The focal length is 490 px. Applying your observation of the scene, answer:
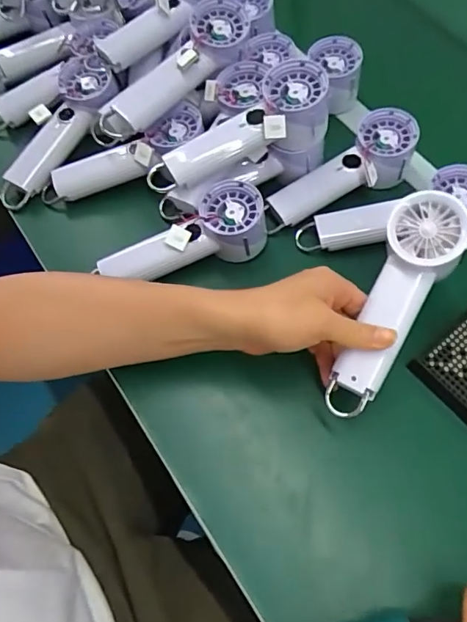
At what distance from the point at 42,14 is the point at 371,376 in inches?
23.92

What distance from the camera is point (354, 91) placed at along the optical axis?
0.598 m

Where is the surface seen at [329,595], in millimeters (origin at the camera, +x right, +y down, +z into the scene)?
(83, 247, 419)

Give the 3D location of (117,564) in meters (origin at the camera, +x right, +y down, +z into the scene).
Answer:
(-0.125, 0.274, 0.525)

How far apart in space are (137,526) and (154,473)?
60 mm

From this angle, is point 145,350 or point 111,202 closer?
point 145,350

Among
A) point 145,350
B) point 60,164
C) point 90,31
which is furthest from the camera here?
point 90,31

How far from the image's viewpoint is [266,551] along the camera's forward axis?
1.441 feet

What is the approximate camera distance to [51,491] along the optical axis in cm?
55.4

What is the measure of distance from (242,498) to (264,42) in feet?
1.695

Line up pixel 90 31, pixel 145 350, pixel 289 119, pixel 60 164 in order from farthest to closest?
pixel 90 31 → pixel 60 164 → pixel 289 119 → pixel 145 350

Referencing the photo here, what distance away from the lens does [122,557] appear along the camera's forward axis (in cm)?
53.0

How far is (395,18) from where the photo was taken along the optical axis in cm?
98.0

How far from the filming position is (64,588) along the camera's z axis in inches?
16.77

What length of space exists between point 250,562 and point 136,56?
555 millimetres

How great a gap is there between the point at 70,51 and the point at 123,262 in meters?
0.286

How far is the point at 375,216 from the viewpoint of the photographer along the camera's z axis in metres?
0.506

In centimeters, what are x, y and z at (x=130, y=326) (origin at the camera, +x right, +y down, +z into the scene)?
(-8.6, 1.2, 40.4)

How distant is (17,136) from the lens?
60.0 centimetres

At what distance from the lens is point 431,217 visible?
0.385 m

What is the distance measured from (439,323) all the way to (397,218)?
0.388 ft

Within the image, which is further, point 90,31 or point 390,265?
point 90,31

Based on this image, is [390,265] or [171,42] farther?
[171,42]
